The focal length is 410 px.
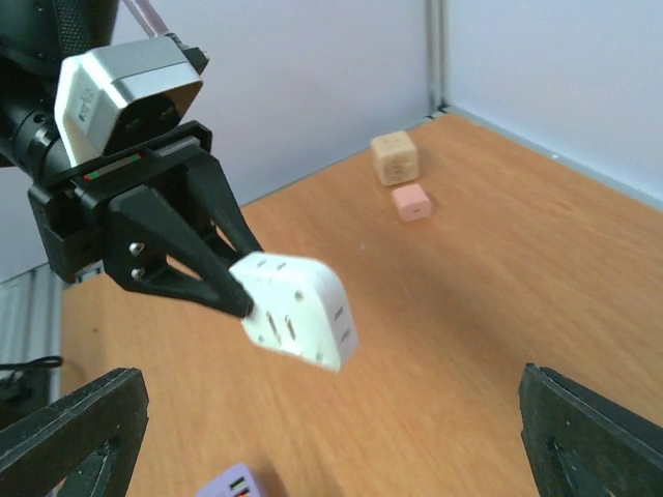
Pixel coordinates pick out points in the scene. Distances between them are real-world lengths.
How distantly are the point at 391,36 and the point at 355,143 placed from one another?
18.9 cm

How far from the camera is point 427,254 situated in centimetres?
49.7

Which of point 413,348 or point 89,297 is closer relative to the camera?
point 413,348

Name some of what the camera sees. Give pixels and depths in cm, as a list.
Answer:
- small pink block [411, 201]: 53.3 cm

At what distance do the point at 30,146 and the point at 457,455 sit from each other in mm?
367

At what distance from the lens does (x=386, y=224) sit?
0.55m

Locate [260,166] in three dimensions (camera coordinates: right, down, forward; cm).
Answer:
(-11.8, -13.7, 70.6)

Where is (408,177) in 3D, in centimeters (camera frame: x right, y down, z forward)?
(11.8, -10.0, 60.0)

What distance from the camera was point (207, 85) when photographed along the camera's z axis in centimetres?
59.4

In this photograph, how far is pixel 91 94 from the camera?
0.503 feet

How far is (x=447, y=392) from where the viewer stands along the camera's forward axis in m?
0.37

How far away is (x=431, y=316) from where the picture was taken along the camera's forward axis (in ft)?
1.42

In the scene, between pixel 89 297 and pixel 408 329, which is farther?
pixel 89 297

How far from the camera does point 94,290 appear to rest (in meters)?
0.57

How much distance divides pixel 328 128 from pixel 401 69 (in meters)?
0.17

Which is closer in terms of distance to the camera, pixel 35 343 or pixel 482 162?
pixel 35 343

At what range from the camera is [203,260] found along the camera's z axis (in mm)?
195

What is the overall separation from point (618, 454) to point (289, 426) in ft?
1.16
